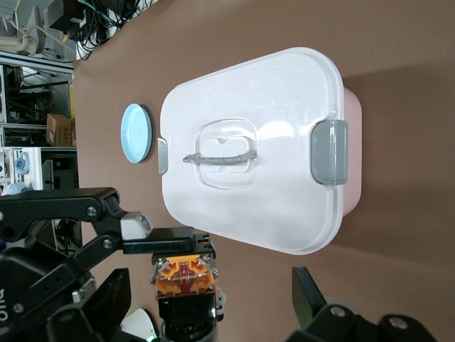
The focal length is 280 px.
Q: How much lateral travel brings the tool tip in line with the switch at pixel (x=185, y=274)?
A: Left by 0.6 in
